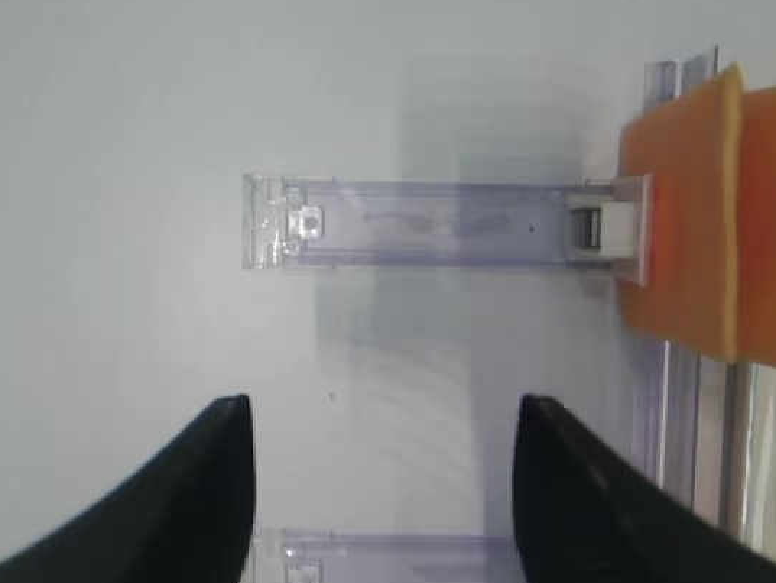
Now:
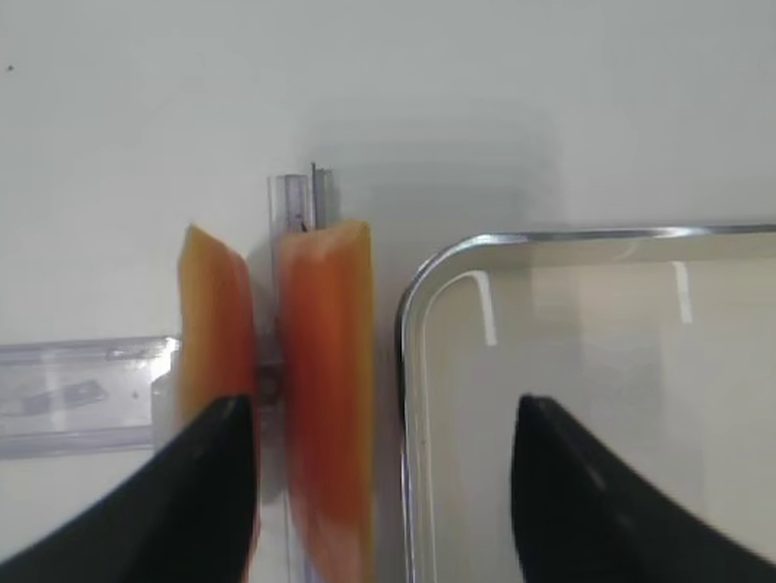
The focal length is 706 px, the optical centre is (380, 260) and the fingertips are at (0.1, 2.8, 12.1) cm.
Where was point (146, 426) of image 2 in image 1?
[539, 253]
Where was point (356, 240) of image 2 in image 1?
out of view
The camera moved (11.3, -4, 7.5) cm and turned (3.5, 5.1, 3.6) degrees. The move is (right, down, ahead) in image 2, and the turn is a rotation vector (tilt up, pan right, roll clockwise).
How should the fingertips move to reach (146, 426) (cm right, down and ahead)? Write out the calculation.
In image 1: (539, 253)
Lens distortion: small
With the camera's turn undone = (539, 253) rotated by (-3.5, -5.1, -3.6) degrees = (475, 288)
Disparity in x = 475 − 146 = 329 px
Pixels from centre = 475 − 380 = 95 px
Depth = (focal length × move right − pixels from centre × move ahead) / disparity = (706 × 11.3 − 95 × 7.5) / 329 = (7977.8 − 712.5) / 329 = 7265.3 / 329 = 22.1 cm
Right of the camera = (x − centre x) × depth / focal length = (146 − 380) × 22.1 / 706 = -7.3 cm
Down from the camera = (y − centre y) × depth / focal length = (426 − 260) × 22.1 / 706 = 5.2 cm
From the fingertips = (right, down, depth) − fingertips = (-7.3, 5.2, 22.1) − (0.1, 2.8, 12.1) = (-7.4, 2.4, 10.0) cm
If I closed now, would that point be between the fingertips? no
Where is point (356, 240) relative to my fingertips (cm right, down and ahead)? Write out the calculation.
In image 1: out of view, so can't triangulate
Depth ≈ 14.1 cm
Right of the camera = (x − centre x) × depth / focal length = (356 − 380) × 14.1 / 706 = -0.5 cm
Down from the camera = (y − centre y) × depth / focal length = (240 − 260) × 14.1 / 706 = -0.4 cm
From the fingertips = (right, down, depth) − fingertips = (-0.5, -0.4, 14.1) − (0.1, 2.8, 12.1) = (-0.6, -3.2, 2.0) cm
If I closed now, would that point be between the fingertips? no
